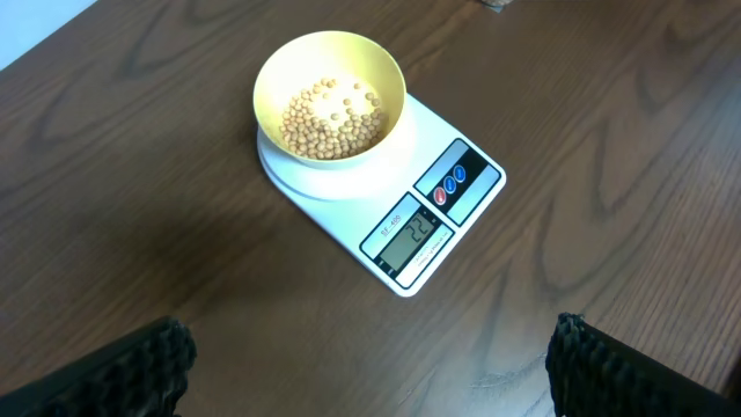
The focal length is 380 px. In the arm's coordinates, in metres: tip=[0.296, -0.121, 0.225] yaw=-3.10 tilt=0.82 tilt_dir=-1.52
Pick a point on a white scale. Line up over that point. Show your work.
White scale: pixel (397, 206)
Where the gripper would land: (371, 348)
Gap right in the image ≈ 0.021 m
Gap up in the image ≈ 0.116 m
Image right, in the arm's axes = (cos(yaw), sin(yaw)) = (cos(-3.10), sin(-3.10)) = (-0.999, -0.042)
Image up, in the arm's axes = (-sin(yaw), cos(yaw)) = (0.042, -0.999)
Move = gap right × image right + gap up × image up = 0.021 × (-0.999, -0.042) + 0.116 × (0.042, -0.999) = (-0.016, -0.117) m
Goal = tip + move = (0.296, -0.121) + (-0.016, -0.117) = (0.280, -0.238) m
Length of the move = √((-0.016)² + (-0.117)²) = 0.118 m
Lined up before the move (within 0.02 m)? 0.118 ≥ 0.02, so no
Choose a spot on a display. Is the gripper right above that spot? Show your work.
Display: pixel (408, 241)
Where the gripper would land: (371, 348)
Gap right in the image ≈ 0.031 m
Gap up in the image ≈ 0.087 m
Image right, in the arm's axes = (cos(yaw), sin(yaw)) = (cos(-3.10), sin(-3.10)) = (-0.999, -0.042)
Image up, in the arm's axes = (-sin(yaw), cos(yaw)) = (0.042, -0.999)
Move = gap right × image right + gap up × image up = 0.031 × (-0.999, -0.042) + 0.087 × (0.042, -0.999) = (-0.027, -0.088) m
Goal = tip + move = (0.296, -0.121) + (-0.027, -0.088) = (0.269, -0.209) m
Length of the move = √((-0.027)² + (-0.088)²) = 0.092 m
Lined up (within 0.02 m)? 0.092 ≥ 0.02, so no
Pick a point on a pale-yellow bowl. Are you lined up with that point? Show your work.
Pale-yellow bowl: pixel (328, 53)
Where the gripper would land: (371, 348)
Gap right in the image ≈ -0.041 m
Gap up in the image ≈ 0.238 m
Image right, in the arm's axes = (cos(yaw), sin(yaw)) = (cos(-3.10), sin(-3.10)) = (-0.999, -0.042)
Image up, in the arm's axes = (-sin(yaw), cos(yaw)) = (0.042, -0.999)
Move = gap right × image right + gap up × image up = -0.041 × (-0.999, -0.042) + 0.238 × (0.042, -0.999) = (0.051, -0.236) m
Goal = tip + move = (0.296, -0.121) + (0.051, -0.236) = (0.347, -0.357) m
Length of the move = √(0.051² + (-0.236)²) = 0.241 m
Lined up (within 0.02 m)? 0.241 ≥ 0.02, so no
